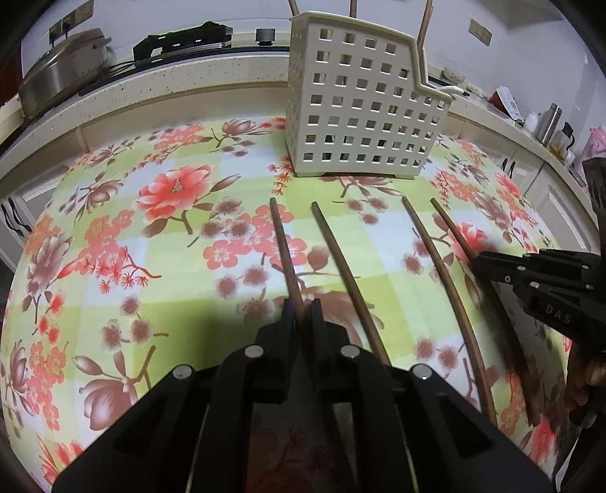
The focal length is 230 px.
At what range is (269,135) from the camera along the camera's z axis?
10.30 inches

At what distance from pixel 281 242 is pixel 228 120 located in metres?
0.24

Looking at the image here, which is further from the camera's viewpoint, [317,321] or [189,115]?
[189,115]

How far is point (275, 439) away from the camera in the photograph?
0.289ft

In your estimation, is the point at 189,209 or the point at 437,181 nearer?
the point at 189,209

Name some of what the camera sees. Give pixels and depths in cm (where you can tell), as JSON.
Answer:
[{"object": "floral tablecloth", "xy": [114, 266], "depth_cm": 13.5}, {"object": "rice cooker", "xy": [60, 75]}, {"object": "white perforated utensil basket", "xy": [364, 110], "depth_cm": 16.1}, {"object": "black appliance", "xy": [181, 35]}, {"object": "counter", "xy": [170, 75], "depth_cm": 19.9}]

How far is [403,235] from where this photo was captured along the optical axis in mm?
180

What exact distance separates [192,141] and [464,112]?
1.554 ft

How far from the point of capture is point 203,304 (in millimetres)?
130

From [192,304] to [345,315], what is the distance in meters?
0.09

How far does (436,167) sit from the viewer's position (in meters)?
0.27

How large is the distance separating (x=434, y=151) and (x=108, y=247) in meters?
0.43

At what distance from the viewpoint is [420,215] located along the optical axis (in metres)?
0.20

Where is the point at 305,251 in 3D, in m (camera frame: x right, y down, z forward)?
(0.003, 0.001, 0.161)

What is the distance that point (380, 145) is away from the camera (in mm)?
195

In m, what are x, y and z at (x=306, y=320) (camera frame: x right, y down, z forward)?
(0.003, 0.040, 0.130)

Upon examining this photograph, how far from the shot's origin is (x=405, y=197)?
8.07 inches

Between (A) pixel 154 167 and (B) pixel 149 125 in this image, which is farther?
(B) pixel 149 125
